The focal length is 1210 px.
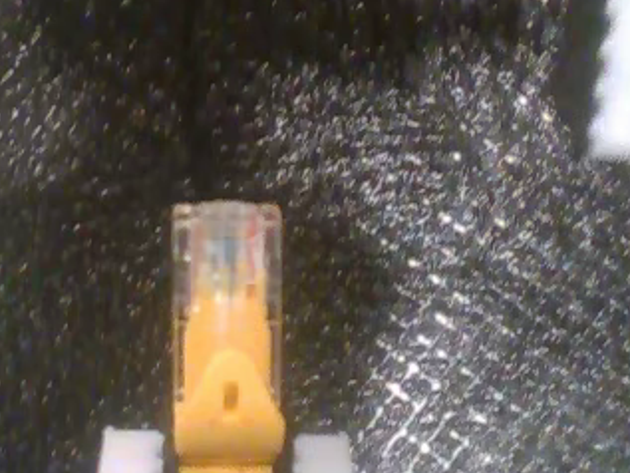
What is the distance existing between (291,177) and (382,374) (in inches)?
2.76

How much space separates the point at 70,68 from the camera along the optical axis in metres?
0.394

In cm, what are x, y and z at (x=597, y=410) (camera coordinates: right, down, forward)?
(8.9, 5.5, 39.6)

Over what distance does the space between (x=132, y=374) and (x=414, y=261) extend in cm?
9.9

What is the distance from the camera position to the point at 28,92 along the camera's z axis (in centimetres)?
39.4

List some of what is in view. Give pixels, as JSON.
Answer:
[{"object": "plug", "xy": [227, 267]}]

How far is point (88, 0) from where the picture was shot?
39.4 cm

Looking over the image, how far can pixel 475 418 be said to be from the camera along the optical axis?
395 mm

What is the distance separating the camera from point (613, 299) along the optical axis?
397 mm

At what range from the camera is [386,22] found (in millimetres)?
397

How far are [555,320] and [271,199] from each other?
99 mm

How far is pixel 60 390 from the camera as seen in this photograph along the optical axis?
393mm

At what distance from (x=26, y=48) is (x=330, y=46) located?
0.329 feet

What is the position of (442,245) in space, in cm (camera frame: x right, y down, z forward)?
(4.1, 0.3, 39.6)

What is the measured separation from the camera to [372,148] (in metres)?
0.396
